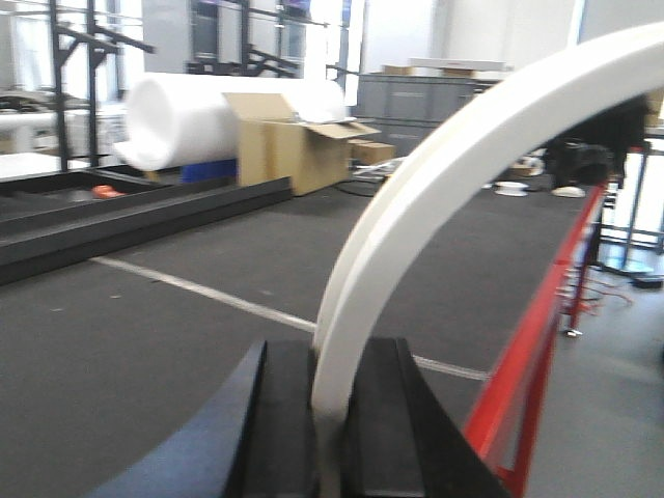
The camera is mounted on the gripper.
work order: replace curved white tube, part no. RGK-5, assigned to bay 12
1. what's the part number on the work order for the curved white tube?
the part number is RGK-5.
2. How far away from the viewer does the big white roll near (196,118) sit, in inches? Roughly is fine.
74 inches
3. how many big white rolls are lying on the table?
just one
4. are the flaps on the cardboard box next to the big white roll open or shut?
they're open
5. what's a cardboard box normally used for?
it's used for storing or shipping things.
